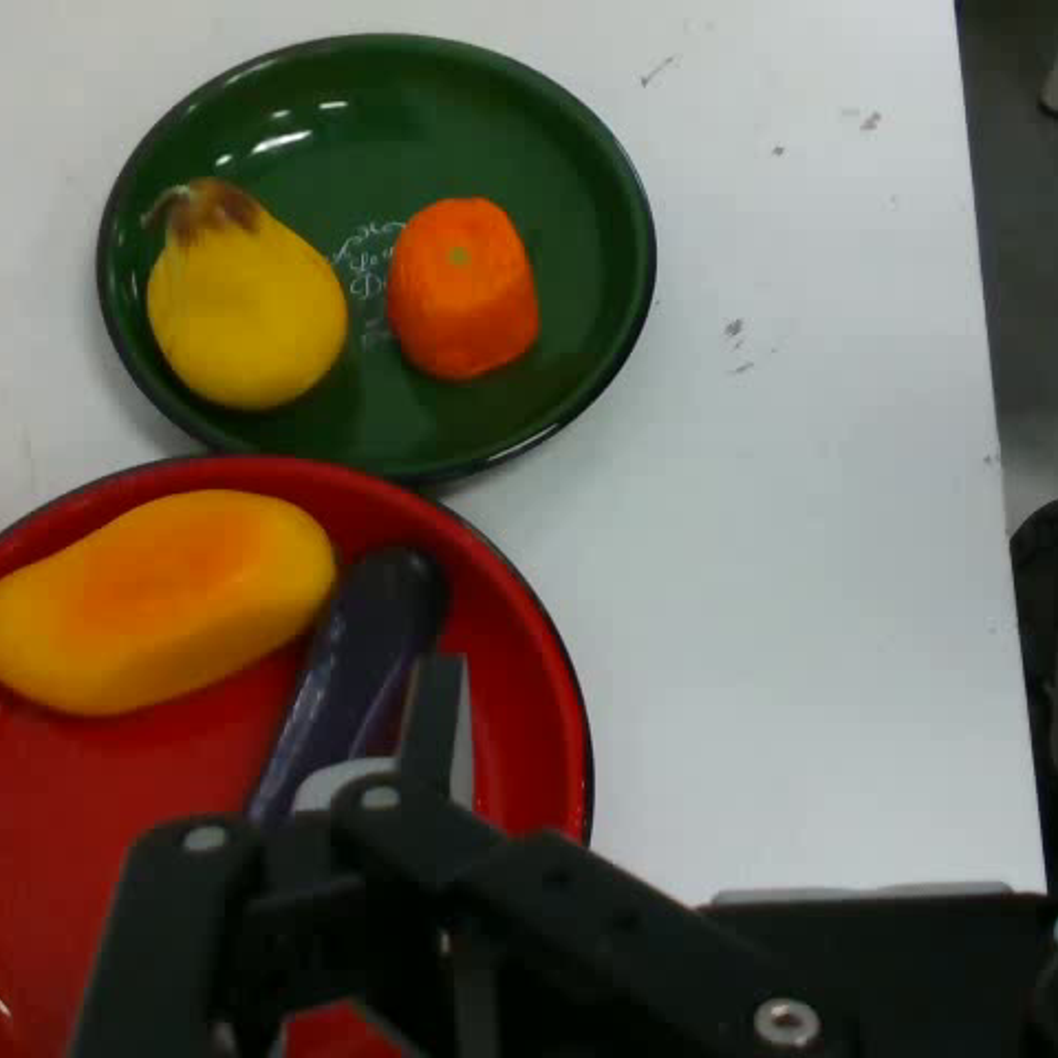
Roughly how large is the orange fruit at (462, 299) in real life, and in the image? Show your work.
Physical size ≈ 6.7 cm
Edges: (426, 208), (490, 368)
Size in pixels = sqrt((490 - 426)^2 + (368 - 208)^2) = 172 px
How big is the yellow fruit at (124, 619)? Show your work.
Physical size ≈ 11.5 cm
Edges: (0, 681), (316, 524)
Size in pixels = sqrt((316 - 0)^2 + (681 - 524)^2) = 353 px
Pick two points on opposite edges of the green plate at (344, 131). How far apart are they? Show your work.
Physical size ≈ 22.2 cm
Edges: (107, 205), (649, 301)
Size in pixels = sqrt((649 - 107)^2 + (301 - 205)^2) = 550 px
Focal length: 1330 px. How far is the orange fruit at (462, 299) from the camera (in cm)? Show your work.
Distance from the camera = focal length * physical size / size in pixels = 1330 * 6.7 / 172 = 51.8 cm
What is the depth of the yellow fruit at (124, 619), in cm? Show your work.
Distance from the camera = focal length * physical size / size in pixels = 1330 * 11.5 / 353 = 43.3 cm
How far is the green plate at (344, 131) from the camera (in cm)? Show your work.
Distance from the camera = focal length * physical size / size in pixels = 1330 * 22.2 / 550 = 53.7 cm
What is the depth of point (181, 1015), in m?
0.102
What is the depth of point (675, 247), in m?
0.581
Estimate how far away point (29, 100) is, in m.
0.603
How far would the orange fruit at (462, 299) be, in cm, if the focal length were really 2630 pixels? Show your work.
Distance from the camera = focal length * physical size / size in pixels = 2630 * 6.7 / 172 = 102.4 cm
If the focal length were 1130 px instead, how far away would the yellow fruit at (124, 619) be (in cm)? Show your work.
Distance from the camera = focal length * physical size / size in pixels = 1130 * 11.5 / 353 = 36.8 cm
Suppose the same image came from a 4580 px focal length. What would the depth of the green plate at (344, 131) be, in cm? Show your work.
Distance from the camera = focal length * physical size / size in pixels = 4580 * 22.2 / 550 = 184.9 cm
